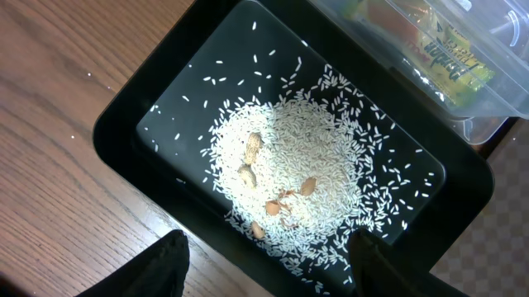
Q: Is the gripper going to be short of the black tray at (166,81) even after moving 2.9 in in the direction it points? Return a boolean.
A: true
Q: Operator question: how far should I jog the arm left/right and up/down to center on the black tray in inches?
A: left 3.3 in / up 0.9 in
